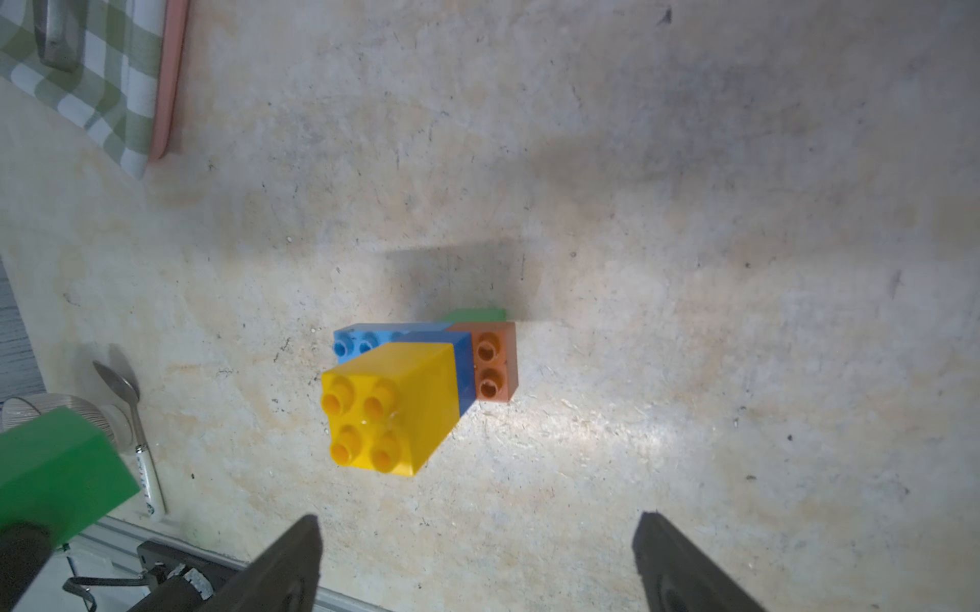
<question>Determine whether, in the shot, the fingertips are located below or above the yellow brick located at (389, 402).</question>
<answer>Below</answer>
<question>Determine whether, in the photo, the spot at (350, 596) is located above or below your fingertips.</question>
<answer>Below</answer>
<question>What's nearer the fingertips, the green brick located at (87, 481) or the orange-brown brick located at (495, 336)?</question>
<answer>The orange-brown brick</answer>
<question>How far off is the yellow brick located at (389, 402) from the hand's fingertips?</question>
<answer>About 4.3 centimeters</answer>
